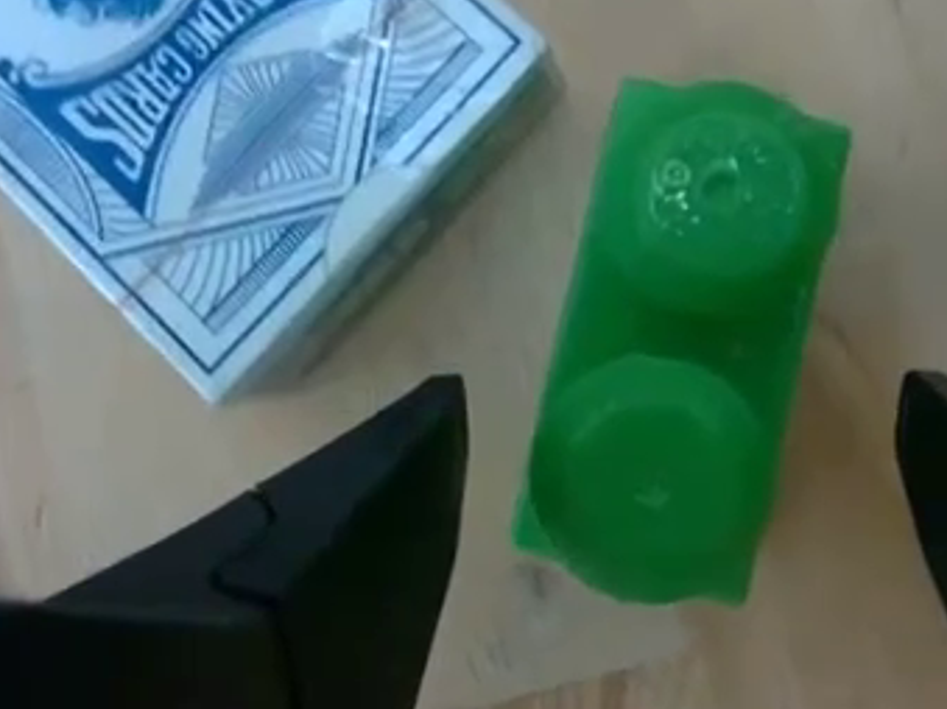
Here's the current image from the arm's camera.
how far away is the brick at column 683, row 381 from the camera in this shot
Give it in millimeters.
The brick at column 683, row 381 sits 92 millimeters from the camera.
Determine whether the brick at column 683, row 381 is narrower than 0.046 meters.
yes
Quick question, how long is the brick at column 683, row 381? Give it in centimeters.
A ruler laid along the brick at column 683, row 381 would read about 5 centimeters.
